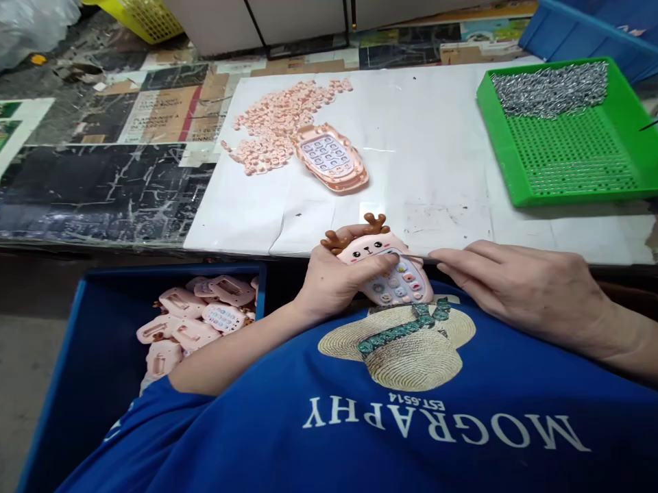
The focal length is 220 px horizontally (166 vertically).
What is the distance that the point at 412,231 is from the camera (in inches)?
10.09

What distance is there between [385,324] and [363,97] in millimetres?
420

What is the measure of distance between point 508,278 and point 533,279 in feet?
0.046

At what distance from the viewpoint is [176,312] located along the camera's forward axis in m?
0.567

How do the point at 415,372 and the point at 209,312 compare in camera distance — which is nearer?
the point at 415,372

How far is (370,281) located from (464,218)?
0.522ft

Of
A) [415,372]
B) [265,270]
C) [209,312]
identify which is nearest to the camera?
[415,372]

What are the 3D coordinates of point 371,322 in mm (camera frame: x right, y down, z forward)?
(38, 89, 188)

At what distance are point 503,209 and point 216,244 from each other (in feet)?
1.205

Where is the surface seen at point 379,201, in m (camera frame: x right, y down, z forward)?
(0.067, -0.079, 0.278)

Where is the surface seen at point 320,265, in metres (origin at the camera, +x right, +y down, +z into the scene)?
(-0.007, 0.023, 0.204)

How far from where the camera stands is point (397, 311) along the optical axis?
0.195 meters

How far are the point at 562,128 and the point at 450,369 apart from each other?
387mm

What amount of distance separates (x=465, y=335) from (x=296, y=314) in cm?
14.2

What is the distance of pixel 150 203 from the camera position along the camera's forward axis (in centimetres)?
34.1

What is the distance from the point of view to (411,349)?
156mm

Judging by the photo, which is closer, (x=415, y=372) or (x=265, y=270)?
(x=415, y=372)

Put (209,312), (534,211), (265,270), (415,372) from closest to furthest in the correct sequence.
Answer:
(415,372), (534,211), (265,270), (209,312)

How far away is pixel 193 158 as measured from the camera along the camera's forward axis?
351 mm

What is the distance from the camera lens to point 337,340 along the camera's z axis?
0.171 meters

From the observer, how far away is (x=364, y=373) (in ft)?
0.462

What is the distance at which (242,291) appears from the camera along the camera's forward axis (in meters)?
0.562

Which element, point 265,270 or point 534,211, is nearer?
point 534,211
